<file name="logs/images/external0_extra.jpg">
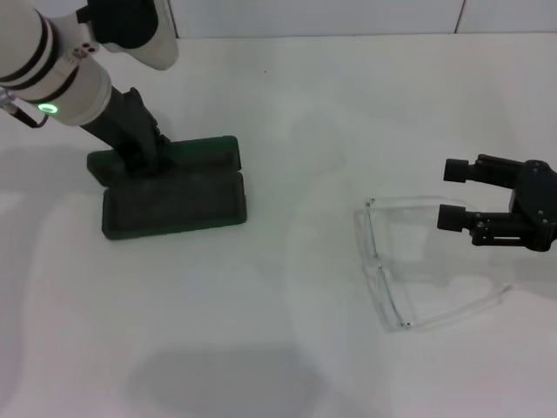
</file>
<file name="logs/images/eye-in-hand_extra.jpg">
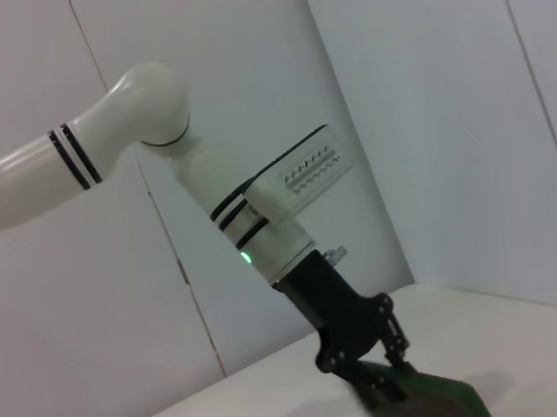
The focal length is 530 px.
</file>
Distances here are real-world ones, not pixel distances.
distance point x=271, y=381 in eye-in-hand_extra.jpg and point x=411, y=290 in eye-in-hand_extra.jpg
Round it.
approx 0.28 m
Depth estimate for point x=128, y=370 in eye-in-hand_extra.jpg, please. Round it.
0.78 m or so.
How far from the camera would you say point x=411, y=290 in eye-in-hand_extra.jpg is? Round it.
About 0.87 m.
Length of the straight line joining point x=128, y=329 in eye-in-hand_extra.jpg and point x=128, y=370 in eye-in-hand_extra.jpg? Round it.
roughly 0.06 m
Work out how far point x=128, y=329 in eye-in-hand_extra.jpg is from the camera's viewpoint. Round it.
0.77 m.
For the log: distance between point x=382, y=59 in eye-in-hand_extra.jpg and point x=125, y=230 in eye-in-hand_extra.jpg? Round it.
0.43 m
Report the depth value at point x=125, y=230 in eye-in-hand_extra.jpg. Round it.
Maybe 0.76 m.
